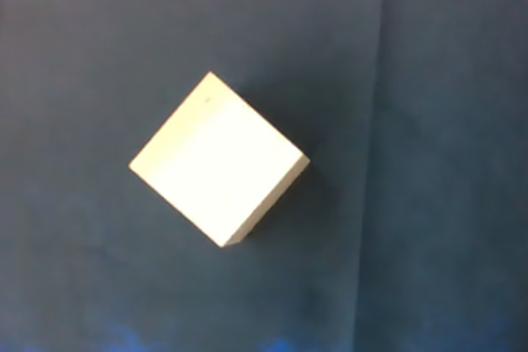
### how wide is the block @ (218, 161), more than 100 mm? Reply YES or NO.
NO.

